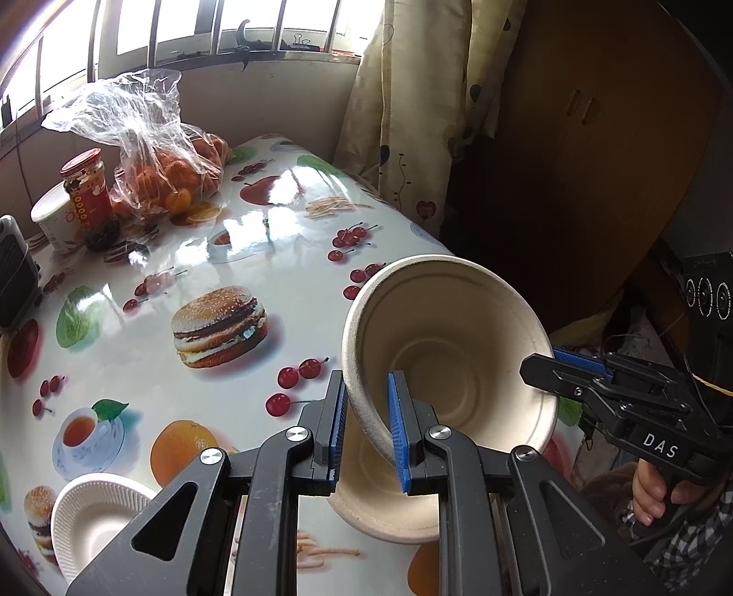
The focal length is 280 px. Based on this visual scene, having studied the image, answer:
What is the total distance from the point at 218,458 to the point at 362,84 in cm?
74.3

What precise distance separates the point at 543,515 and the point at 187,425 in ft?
0.748

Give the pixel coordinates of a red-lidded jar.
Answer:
[89, 196]

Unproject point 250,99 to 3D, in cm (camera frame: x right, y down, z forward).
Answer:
(-25.0, -45.9, 45.6)

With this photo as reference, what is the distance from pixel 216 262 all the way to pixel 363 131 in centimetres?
54.6

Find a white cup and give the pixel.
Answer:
[53, 216]

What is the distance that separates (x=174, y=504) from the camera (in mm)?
46

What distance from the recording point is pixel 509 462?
65 mm

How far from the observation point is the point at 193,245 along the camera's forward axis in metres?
0.293

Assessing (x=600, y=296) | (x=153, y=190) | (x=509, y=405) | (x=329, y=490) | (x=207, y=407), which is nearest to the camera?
(x=329, y=490)

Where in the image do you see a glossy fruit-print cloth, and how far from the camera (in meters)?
(221, 322), 0.239 meters

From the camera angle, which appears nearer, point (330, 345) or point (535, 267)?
point (330, 345)

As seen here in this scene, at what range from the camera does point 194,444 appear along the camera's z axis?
16.7cm

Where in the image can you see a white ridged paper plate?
[91,517]

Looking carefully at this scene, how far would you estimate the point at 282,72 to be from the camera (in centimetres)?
45.0

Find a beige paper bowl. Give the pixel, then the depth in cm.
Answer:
(452, 339), 18.1 cm

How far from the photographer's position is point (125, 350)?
7.60 inches

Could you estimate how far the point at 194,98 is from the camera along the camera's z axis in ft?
1.227

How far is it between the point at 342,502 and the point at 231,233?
0.317m

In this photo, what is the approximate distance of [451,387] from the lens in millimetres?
176

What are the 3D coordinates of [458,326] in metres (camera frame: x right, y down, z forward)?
(0.062, 0.012, 0.179)

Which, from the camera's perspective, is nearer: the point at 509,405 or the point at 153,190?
the point at 509,405

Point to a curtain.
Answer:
(403, 102)
